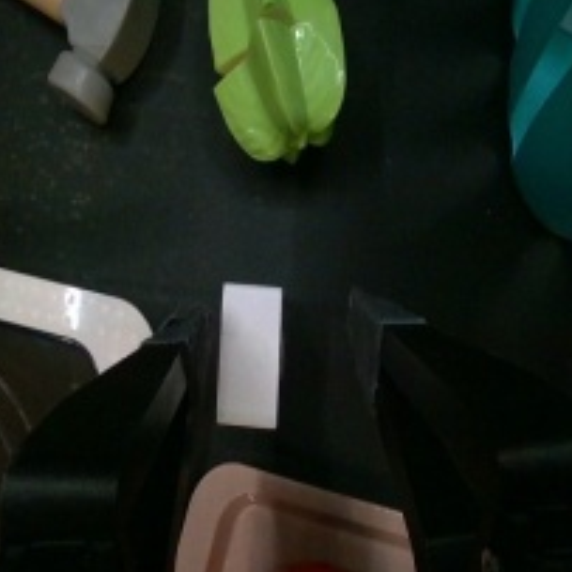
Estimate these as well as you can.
Can you see a pink plate?

yes

Distance, point (364, 212) to point (491, 455) (centimetres)?

10.5 cm

Is there a toy hammer in view?

yes

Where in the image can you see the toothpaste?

I can't tell, because I don't see any toothpaste.

